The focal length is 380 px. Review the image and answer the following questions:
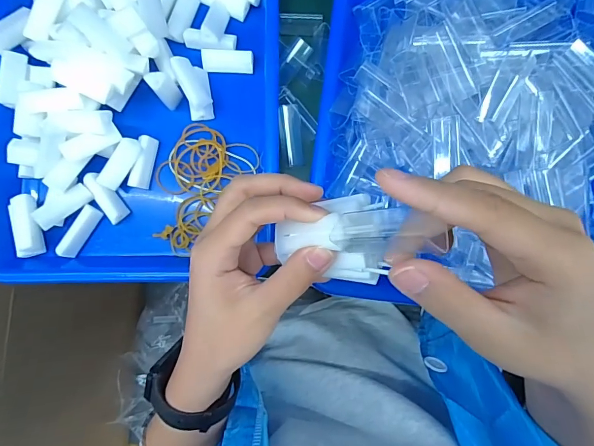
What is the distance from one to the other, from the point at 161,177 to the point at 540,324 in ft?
0.983

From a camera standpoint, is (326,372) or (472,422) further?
(326,372)

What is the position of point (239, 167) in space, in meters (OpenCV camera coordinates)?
(-0.051, -0.051, 0.340)

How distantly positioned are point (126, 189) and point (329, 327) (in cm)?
25.0

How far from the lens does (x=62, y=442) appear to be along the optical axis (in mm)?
624

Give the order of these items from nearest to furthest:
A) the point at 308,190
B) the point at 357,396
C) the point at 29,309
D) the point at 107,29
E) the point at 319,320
the point at 308,190 < the point at 107,29 < the point at 357,396 < the point at 319,320 < the point at 29,309

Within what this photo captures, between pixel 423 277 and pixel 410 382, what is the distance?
0.890 feet

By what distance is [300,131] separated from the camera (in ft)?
1.088

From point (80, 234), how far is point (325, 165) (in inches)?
8.59

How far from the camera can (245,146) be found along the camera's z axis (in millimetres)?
343

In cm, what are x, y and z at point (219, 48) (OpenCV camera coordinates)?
(-6.9, -15.6, 33.0)

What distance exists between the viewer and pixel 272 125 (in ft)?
1.051

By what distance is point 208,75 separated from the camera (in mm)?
345

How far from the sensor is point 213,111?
1.124 feet

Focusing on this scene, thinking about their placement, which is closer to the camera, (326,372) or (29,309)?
(326,372)

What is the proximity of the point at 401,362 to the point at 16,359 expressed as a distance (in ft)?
1.732

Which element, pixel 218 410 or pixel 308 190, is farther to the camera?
pixel 218 410

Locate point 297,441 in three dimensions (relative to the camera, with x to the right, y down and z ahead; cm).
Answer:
(0.0, 15.3, 28.0)

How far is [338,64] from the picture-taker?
322mm

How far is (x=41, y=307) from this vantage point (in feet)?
1.951

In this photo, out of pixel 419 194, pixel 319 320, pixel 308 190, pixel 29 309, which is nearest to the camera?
pixel 419 194

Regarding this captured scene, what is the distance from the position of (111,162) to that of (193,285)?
16.8 cm

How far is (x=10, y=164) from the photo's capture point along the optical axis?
0.323m
